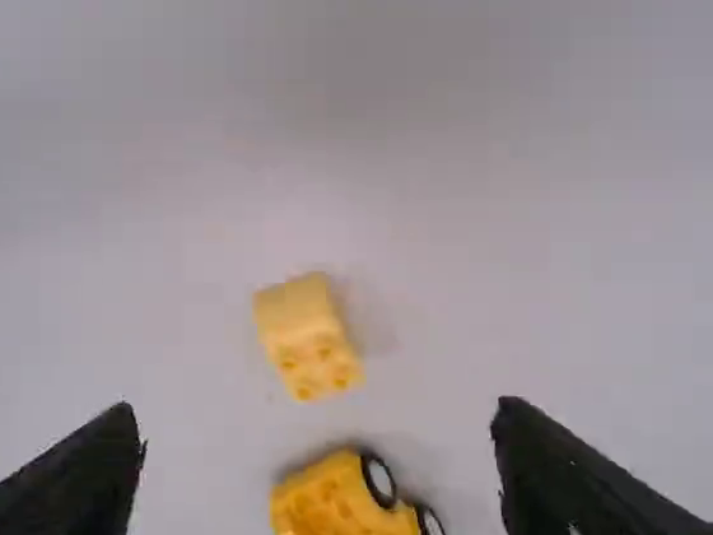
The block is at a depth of 200 mm.
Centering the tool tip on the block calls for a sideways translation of 4 mm left.
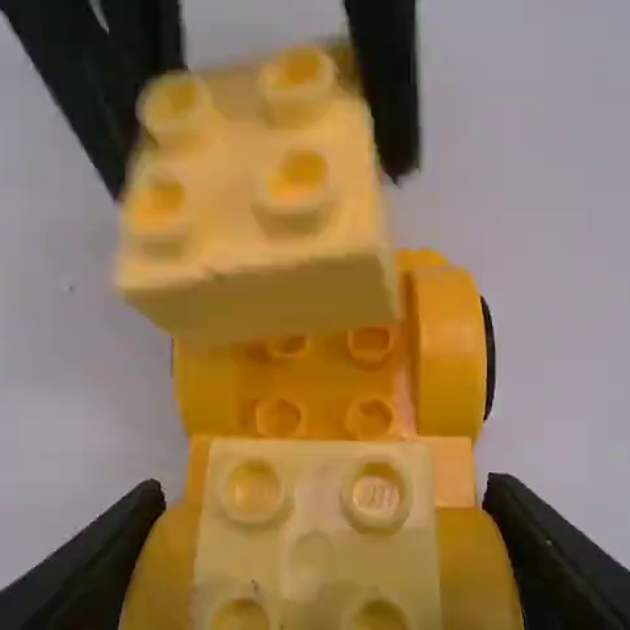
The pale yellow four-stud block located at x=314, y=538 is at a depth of 71 mm.
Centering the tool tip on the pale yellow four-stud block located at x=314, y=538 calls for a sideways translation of 2 mm left.
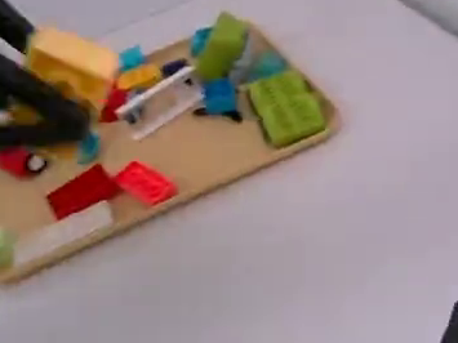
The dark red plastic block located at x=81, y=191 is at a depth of 492 mm.
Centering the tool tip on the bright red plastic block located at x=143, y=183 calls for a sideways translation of 60 mm left.
